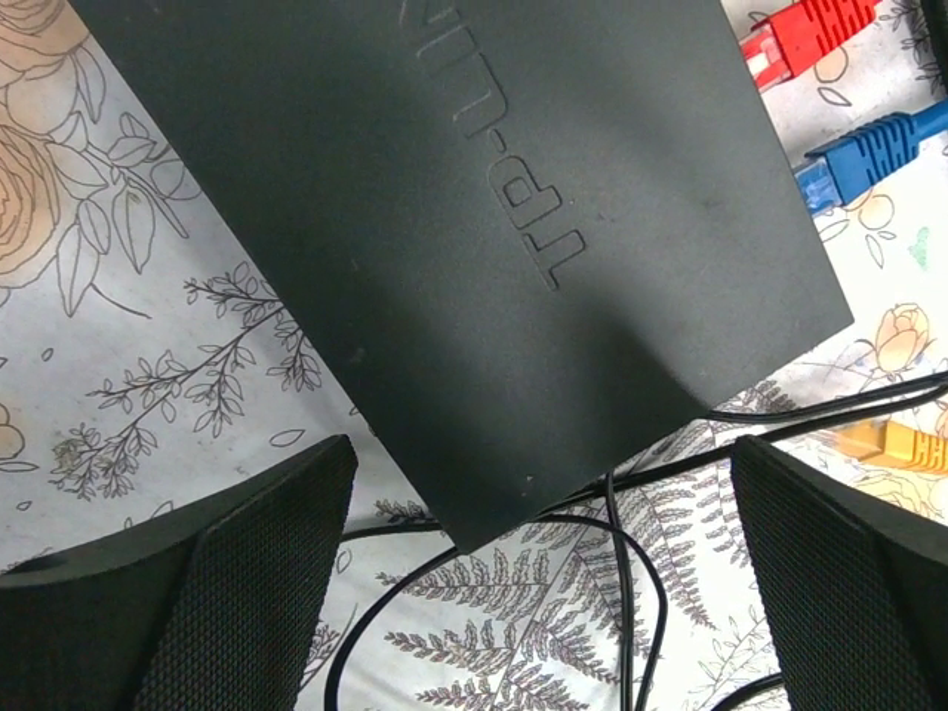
how far ahead of the gripper tips is the red plug along its axis
(Unit: mm) Roughly is fine. Use a full sentence.
The approach depth from the fingertips to the red plug is about 53 millimeters.
Left or right of the claw is the red plug? Use a full sentence.
The red plug lies to the gripper's right.
